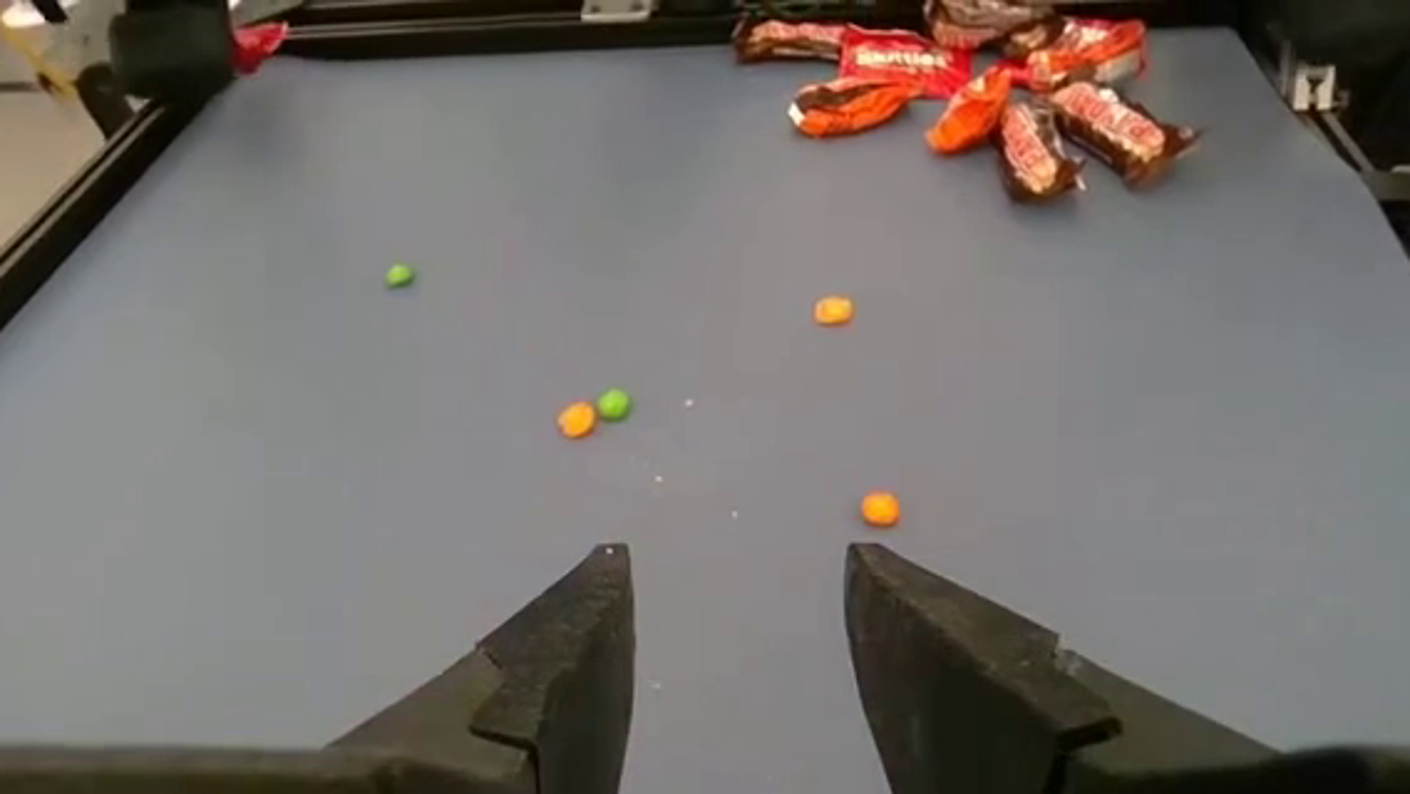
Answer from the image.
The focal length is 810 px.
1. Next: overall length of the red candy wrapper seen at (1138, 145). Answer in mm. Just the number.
77
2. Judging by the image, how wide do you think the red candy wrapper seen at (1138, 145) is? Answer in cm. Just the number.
3.5
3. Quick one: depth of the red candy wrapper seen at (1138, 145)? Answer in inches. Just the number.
16.6
